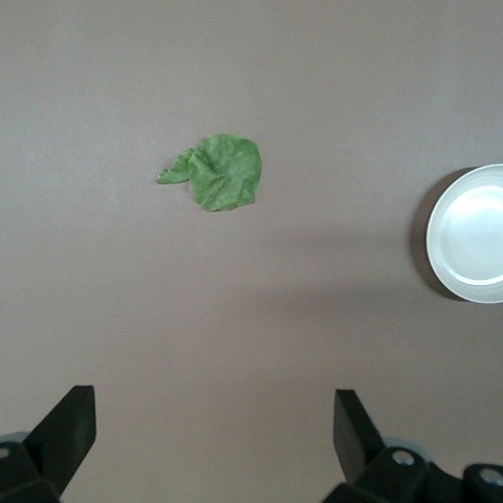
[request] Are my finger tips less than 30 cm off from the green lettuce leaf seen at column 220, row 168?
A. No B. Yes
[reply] A
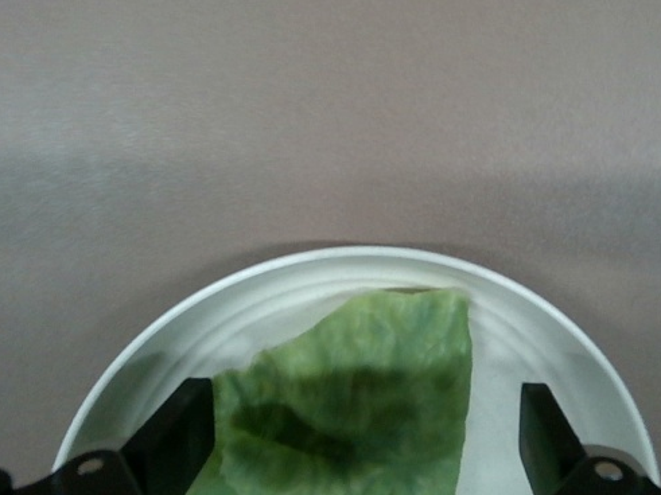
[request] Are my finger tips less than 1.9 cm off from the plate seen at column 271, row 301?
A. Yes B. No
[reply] B
